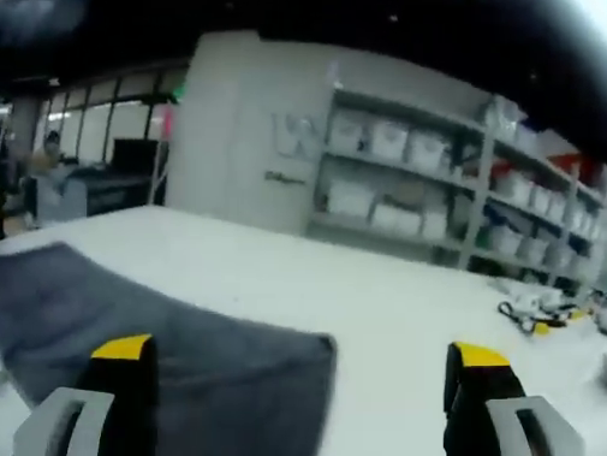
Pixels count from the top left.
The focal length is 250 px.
- the spot at pixel (397,185) camera distance: 2.91 meters.
- true distance the spot at pixel (454,107) to the spot at pixel (179,152): 3.75 meters.
- the spot at pixel (93,131) depth: 3.72 meters.
- the spot at pixel (465,163) depth value: 2.65 meters.
- the spot at pixel (227,258) camera depth: 0.68 meters.
